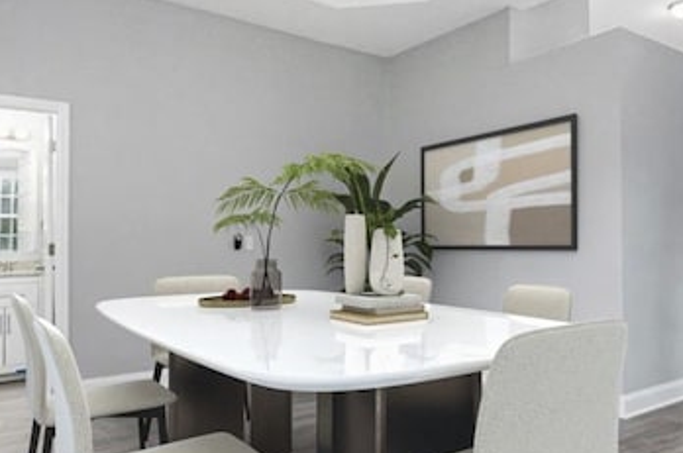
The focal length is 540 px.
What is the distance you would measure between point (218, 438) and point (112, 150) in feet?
9.16

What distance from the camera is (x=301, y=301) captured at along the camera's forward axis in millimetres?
2557

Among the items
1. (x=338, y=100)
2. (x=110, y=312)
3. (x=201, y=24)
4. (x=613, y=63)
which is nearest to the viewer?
(x=110, y=312)

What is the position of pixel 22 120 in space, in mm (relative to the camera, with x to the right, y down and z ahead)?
(-2788, -918, 4608)

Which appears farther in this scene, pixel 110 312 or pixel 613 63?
pixel 613 63

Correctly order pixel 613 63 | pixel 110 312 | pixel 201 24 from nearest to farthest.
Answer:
pixel 110 312 < pixel 613 63 < pixel 201 24

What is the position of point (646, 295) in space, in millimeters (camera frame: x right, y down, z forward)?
(1982, 455, 3652)

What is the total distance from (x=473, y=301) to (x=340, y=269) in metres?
1.24

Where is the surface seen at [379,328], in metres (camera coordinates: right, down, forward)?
(0.12, 0.33, 1.72)

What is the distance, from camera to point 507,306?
2.56 metres

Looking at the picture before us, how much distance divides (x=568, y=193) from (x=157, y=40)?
10.3 feet

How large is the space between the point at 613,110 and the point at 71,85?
11.7ft

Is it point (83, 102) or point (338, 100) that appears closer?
point (83, 102)

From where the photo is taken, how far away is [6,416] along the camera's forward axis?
3.21m

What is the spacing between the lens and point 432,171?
15.7 ft

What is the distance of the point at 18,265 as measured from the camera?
4.26 meters

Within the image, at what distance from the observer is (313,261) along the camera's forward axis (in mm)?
4869

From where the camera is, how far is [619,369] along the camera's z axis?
1351mm

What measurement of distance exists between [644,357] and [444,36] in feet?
9.73

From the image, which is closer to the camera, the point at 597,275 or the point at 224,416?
the point at 224,416

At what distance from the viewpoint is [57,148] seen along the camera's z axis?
3.57 meters

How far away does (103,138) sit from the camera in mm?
3750

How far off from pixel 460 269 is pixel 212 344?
342 centimetres
